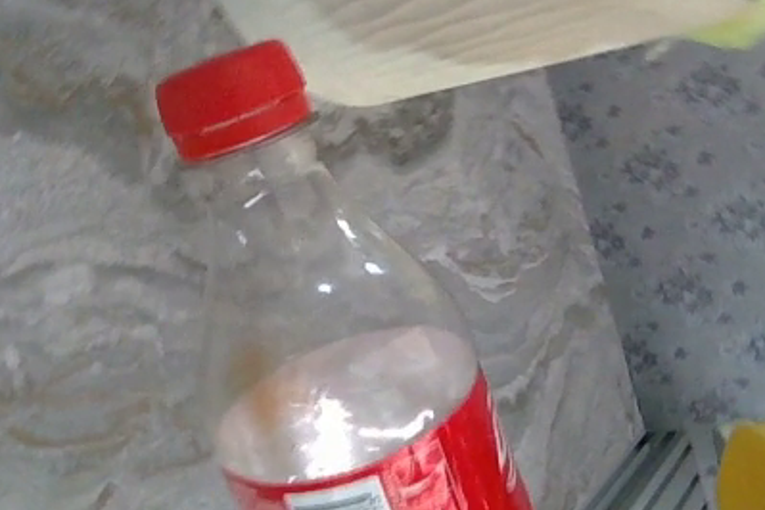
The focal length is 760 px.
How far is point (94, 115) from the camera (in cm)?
33.7
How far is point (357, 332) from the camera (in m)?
0.153
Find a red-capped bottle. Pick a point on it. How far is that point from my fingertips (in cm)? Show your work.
Where the fingertips would meet: pixel (342, 468), depth: about 9.3 cm
Red-capped bottle: pixel (367, 461), depth: about 14.7 cm
Forward = object depth - fingertip depth = 14.7 - 9.3 = 5.4 cm
Right of the fingertips: about 0.6 cm
Down from the fingertips: about 1.9 cm
Straight-line distance = sqrt(forward^2 + right^2 + down^2) = sqrt(5.4^2 + 0.6^2 + 1.9^2) = 5.8 cm
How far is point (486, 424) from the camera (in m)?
0.159
